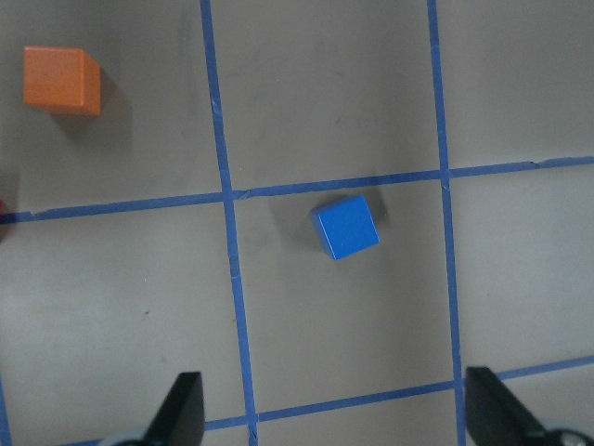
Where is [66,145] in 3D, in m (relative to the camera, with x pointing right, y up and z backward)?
(-0.226, 0.076, -0.420)

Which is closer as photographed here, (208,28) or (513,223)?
(208,28)

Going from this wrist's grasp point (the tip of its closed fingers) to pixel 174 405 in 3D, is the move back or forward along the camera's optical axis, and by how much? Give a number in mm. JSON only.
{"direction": "back", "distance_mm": 38}

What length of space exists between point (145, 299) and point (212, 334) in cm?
7.7

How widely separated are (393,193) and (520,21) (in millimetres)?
238

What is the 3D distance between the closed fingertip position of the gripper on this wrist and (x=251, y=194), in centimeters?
30.7

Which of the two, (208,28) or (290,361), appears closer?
(208,28)

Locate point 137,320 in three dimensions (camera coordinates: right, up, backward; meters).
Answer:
(-0.165, -0.099, -0.441)

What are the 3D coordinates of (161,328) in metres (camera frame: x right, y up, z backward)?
(-0.142, -0.109, -0.445)

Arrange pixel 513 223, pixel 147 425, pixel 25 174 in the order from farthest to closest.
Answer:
pixel 513 223 > pixel 147 425 > pixel 25 174

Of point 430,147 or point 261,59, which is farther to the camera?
point 430,147

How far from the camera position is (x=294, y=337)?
1.529 ft

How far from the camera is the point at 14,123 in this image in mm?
411

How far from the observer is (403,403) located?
1.605ft

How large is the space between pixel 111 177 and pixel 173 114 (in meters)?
0.087

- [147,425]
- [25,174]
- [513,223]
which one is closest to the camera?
[25,174]

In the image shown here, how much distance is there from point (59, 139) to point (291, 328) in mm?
301

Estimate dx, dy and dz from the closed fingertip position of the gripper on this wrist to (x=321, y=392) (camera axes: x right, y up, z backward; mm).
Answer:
(13, -129, -315)

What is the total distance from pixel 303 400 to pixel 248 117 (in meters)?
0.308

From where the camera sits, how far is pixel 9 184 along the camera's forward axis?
0.415m

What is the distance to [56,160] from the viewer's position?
0.419 metres

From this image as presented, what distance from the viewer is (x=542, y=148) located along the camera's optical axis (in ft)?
1.609

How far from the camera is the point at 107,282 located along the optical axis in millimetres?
434

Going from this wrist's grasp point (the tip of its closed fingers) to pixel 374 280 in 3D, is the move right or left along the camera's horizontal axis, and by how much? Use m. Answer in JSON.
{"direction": "right", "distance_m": 0.071}

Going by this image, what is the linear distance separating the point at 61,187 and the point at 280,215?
217 mm

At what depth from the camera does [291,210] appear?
1.494 feet

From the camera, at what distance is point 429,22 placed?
461mm
